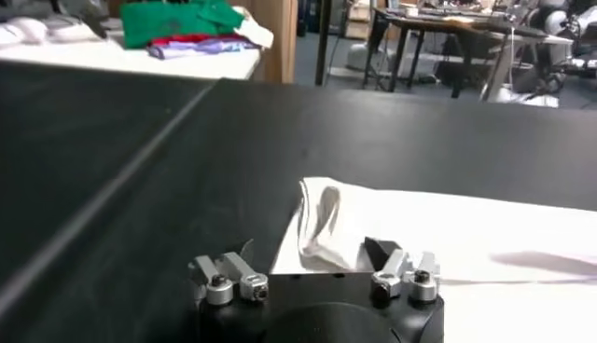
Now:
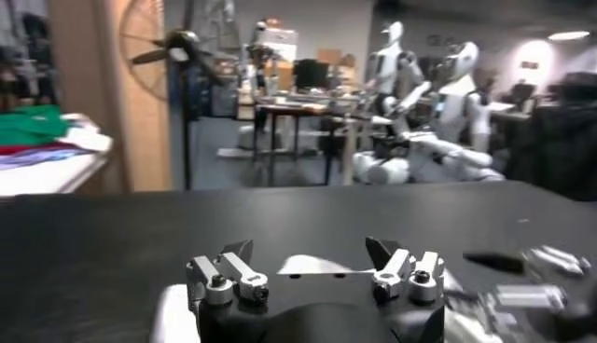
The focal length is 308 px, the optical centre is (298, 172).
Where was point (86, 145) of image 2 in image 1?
[254, 39]
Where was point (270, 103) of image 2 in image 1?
[399, 16]
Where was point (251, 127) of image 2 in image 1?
[363, 45]
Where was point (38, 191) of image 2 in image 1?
[231, 77]
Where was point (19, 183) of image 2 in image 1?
[212, 68]
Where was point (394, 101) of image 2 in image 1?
[564, 17]
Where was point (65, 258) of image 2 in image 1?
[297, 138]
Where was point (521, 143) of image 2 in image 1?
out of view
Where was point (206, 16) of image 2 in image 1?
out of view
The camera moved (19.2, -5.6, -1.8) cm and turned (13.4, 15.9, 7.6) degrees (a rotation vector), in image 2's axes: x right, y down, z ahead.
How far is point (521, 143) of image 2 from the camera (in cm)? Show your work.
In image 1: out of view, so can't triangulate
Depth ≈ 218.6 cm
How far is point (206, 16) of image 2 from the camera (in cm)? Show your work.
In image 1: out of view, so can't triangulate
Depth ≈ 656.9 cm
